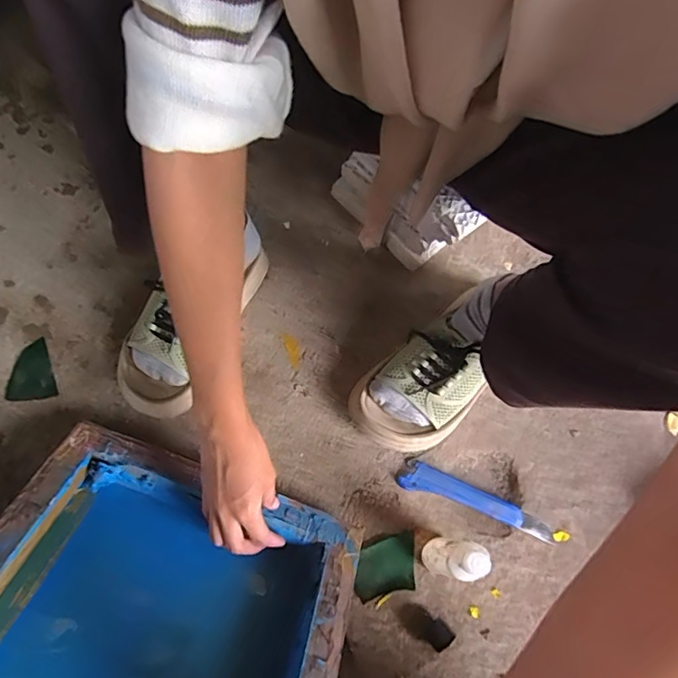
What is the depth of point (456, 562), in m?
0.454
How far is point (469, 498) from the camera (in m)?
0.518
